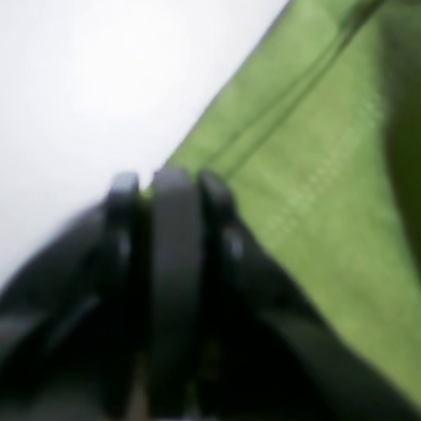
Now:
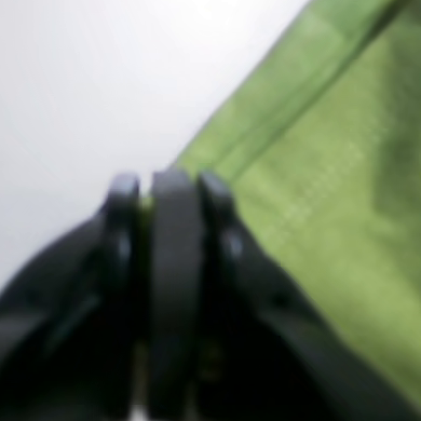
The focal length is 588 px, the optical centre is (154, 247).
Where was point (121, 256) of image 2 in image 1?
on the gripper
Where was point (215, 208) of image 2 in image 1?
on the gripper
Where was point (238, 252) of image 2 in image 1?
on the gripper
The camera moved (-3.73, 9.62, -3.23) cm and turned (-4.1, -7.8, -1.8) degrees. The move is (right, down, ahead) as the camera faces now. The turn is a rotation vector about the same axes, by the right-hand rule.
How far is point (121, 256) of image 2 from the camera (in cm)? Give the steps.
Match in image 1: it moves with the camera, so can't triangulate
Depth ≈ 9.8 cm
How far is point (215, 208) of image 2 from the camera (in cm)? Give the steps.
Match in image 1: it moves with the camera, so can't triangulate
Depth ≈ 10.6 cm
